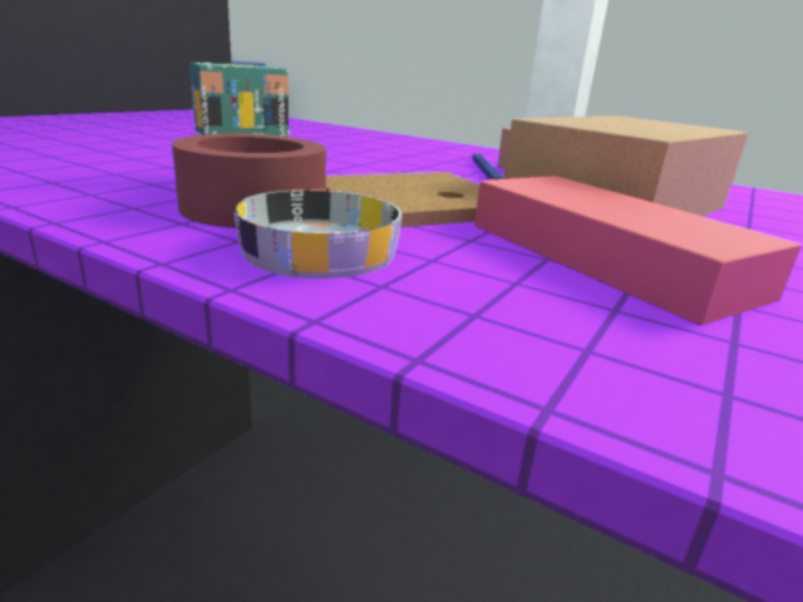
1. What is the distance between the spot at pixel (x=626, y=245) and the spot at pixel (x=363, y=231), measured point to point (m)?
0.15
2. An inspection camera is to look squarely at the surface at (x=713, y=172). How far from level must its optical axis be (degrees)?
0
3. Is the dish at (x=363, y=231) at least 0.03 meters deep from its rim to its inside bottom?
no
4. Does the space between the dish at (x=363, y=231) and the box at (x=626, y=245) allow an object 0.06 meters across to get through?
yes
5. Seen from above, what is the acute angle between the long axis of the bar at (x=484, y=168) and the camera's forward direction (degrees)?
3
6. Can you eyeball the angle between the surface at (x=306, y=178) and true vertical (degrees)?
0
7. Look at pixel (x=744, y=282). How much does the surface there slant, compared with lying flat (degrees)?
90
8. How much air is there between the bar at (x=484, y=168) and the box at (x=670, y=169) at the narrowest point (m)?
0.04
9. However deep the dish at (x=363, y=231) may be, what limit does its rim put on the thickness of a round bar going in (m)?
0.10
